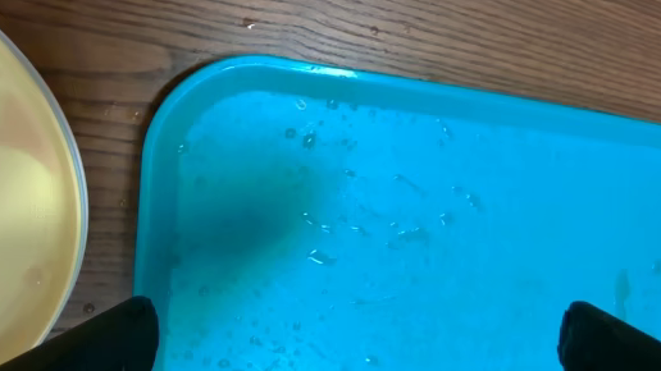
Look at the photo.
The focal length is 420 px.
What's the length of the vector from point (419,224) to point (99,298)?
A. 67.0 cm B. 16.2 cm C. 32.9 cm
B

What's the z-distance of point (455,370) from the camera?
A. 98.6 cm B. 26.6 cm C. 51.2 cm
B

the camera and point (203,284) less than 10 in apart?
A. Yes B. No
A

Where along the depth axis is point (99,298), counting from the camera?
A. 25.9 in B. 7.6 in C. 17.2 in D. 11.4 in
B

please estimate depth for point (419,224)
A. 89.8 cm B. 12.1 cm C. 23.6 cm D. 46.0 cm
C

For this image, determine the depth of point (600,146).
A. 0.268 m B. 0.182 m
A

